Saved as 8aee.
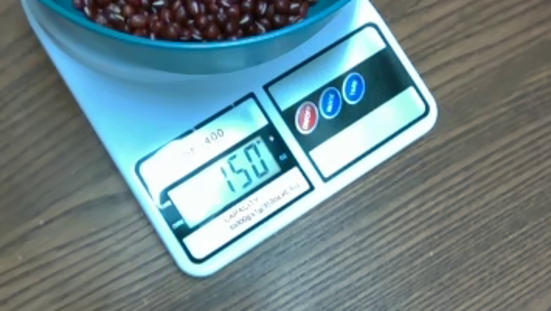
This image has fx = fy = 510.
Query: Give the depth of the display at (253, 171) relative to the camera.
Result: 9.5 inches
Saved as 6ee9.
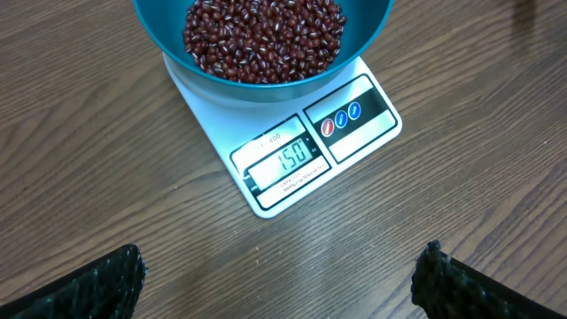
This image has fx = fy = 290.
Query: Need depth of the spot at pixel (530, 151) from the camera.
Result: 10.6 inches
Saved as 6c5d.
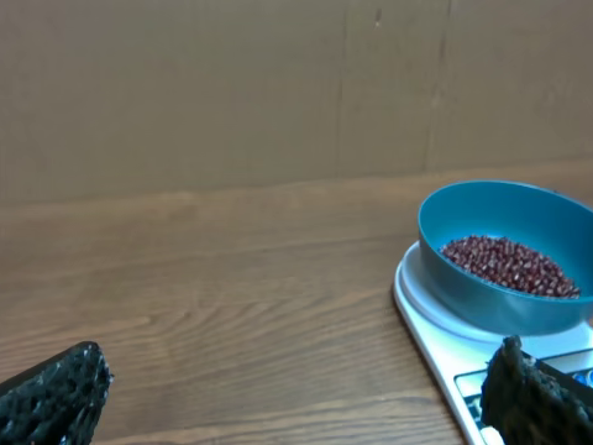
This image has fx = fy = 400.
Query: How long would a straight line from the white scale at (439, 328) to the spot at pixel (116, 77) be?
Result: 18.8 inches
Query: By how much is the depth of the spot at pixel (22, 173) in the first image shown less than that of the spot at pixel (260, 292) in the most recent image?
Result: 7.0 inches
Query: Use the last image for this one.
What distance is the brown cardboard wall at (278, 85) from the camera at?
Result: 21.6 inches
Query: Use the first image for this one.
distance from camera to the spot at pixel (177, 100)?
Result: 9.5 inches
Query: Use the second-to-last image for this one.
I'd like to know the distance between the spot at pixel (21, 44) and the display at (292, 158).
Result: 11.1 inches
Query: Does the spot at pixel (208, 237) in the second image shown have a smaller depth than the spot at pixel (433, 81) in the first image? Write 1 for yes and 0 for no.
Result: 1
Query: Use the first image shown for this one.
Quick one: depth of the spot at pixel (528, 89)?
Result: 11.4 inches
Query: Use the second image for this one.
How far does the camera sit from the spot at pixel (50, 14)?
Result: 11.1 inches
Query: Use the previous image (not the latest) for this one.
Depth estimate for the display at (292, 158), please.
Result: 9.5 inches
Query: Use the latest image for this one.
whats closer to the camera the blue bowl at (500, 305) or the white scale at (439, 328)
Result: the blue bowl
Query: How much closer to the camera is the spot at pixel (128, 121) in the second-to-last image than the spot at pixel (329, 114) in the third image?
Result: 12.6 inches
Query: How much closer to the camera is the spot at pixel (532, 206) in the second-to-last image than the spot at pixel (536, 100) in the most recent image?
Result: 14.3 inches
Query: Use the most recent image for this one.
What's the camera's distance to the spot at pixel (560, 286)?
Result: 13.5 inches
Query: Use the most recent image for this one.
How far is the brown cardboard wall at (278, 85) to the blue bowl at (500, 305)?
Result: 15.7 inches
